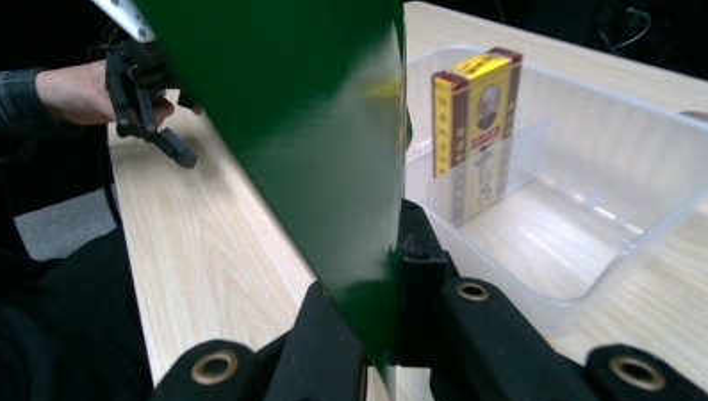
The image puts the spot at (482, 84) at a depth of 24.5 cm.
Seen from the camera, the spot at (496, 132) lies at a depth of 27.9 cm.
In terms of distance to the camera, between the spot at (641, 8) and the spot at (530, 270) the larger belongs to the spot at (641, 8).
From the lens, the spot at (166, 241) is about 34.7 cm away.
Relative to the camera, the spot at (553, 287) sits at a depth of 26.7 cm.
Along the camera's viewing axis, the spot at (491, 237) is 30.5 cm out.
